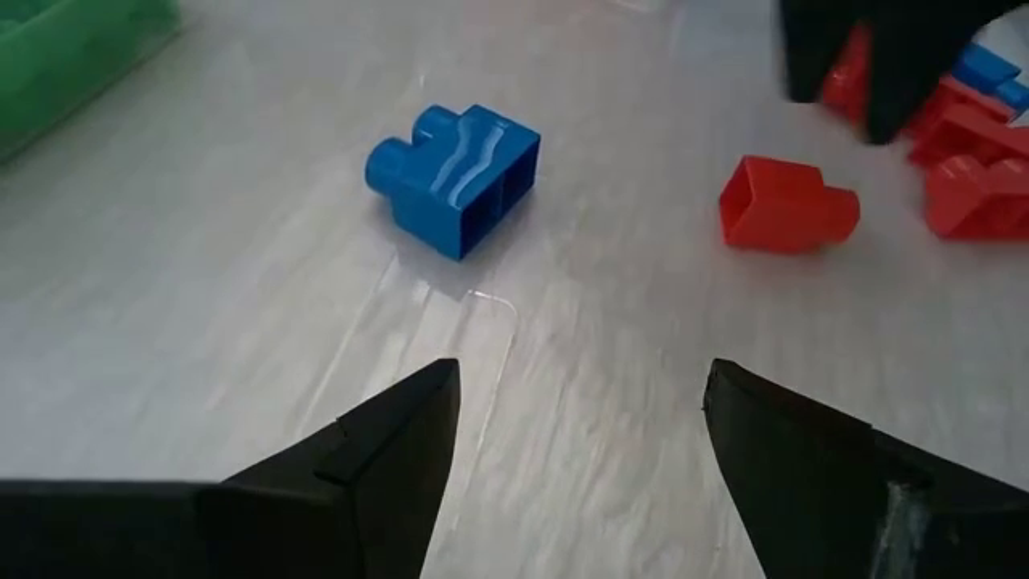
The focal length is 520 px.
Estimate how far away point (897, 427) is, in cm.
20.2
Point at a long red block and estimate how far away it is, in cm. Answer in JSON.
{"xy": [967, 134], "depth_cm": 28.3}
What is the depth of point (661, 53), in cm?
34.6
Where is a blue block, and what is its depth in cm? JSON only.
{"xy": [455, 176], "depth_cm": 21.2}
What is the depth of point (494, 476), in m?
0.174
